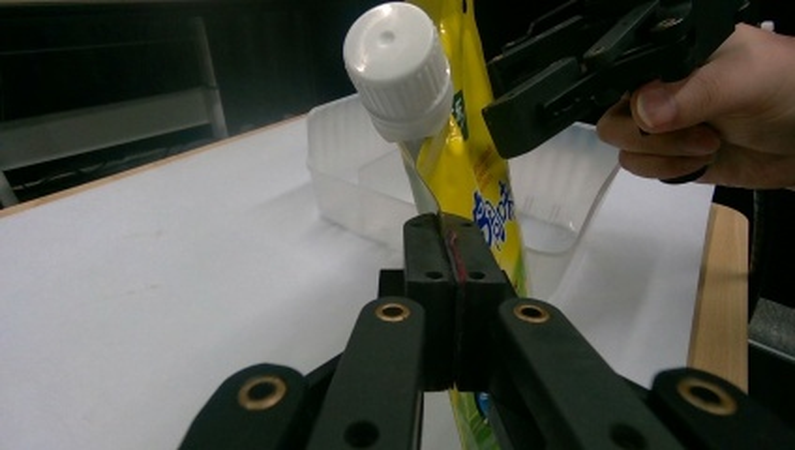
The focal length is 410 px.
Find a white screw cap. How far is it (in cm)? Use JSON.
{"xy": [398, 64], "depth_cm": 9.3}
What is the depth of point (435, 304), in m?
0.080
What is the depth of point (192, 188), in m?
0.404
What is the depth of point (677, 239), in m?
0.363
